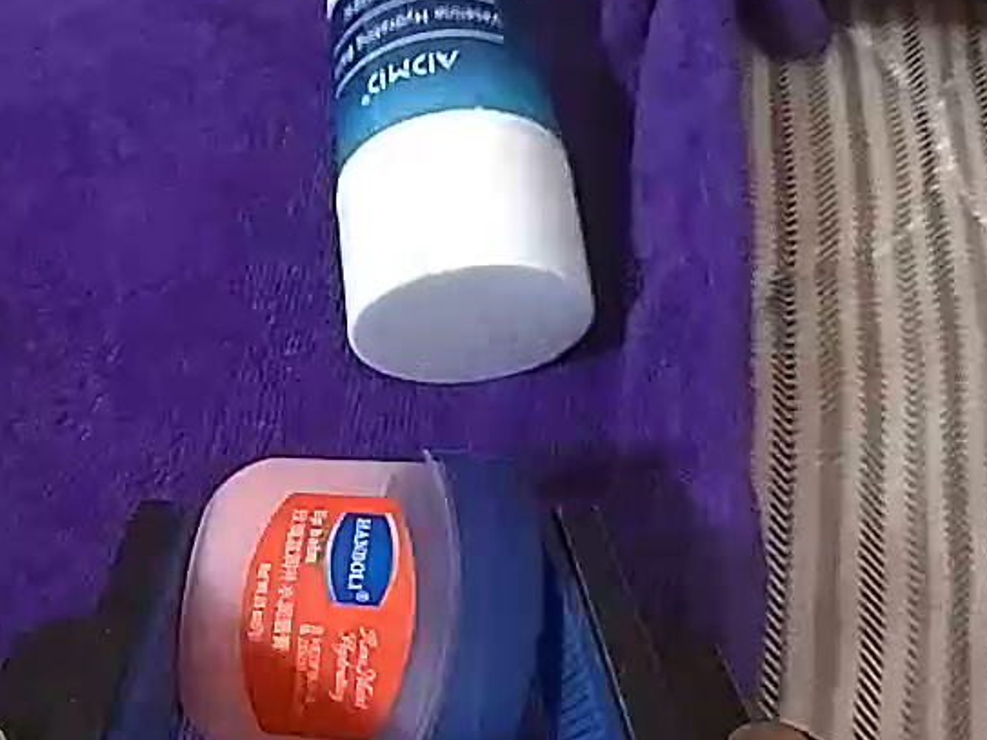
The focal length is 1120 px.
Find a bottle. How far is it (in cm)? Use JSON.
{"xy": [458, 233], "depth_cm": 15.0}
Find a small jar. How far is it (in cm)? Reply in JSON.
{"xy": [358, 602], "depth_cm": 10.4}
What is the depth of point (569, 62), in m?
0.20
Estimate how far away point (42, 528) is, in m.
0.16
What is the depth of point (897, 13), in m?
0.22
